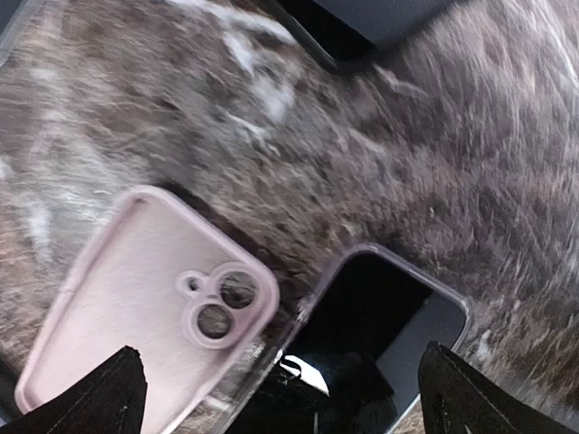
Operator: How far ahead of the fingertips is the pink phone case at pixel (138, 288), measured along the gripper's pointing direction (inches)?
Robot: 1.6 in.
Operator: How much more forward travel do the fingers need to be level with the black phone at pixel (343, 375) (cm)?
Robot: 2.2 cm.
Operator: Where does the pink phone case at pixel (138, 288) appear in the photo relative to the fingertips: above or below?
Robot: Above.
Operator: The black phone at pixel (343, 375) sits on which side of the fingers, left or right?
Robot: Right.
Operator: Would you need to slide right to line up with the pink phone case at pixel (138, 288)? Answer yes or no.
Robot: No.
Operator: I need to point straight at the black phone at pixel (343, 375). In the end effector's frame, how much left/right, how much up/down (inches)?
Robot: Right 1.0 in, down 1.4 in.
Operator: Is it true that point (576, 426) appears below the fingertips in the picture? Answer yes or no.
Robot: Yes.
